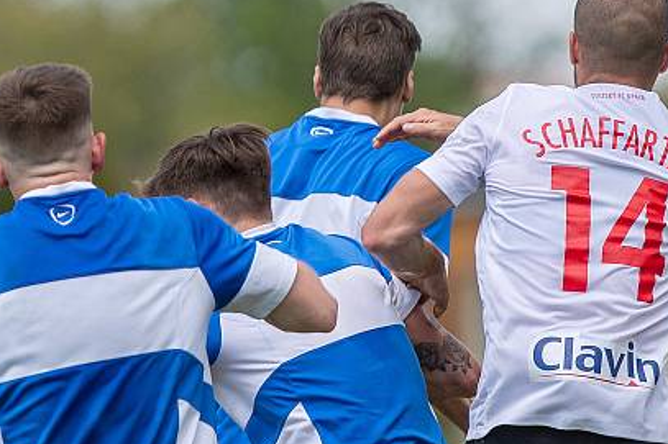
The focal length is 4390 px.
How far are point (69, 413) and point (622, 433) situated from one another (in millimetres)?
2061

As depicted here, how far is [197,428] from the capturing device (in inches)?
472

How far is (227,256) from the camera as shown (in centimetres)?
1210

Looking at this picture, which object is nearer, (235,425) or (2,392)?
(2,392)

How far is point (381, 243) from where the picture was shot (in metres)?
13.4

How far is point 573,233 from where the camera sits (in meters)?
13.1

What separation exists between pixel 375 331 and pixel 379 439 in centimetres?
38

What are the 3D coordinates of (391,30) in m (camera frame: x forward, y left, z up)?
(14.99, -0.20, 0.66)

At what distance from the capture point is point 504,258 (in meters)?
13.3

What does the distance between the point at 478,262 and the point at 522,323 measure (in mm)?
530

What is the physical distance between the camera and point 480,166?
13.4 metres

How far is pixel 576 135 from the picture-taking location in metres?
13.3

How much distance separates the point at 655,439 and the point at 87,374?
222cm

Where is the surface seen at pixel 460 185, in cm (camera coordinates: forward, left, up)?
(1336, -38, 11)

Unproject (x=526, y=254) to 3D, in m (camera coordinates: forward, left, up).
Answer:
(13.23, -0.58, -0.10)

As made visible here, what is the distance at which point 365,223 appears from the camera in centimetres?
1357

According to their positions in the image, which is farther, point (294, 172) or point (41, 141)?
point (294, 172)

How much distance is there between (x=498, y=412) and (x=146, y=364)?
70.3 inches

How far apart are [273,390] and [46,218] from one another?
1.82 m

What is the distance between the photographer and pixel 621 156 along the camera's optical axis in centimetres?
1322

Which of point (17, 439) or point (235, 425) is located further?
point (235, 425)
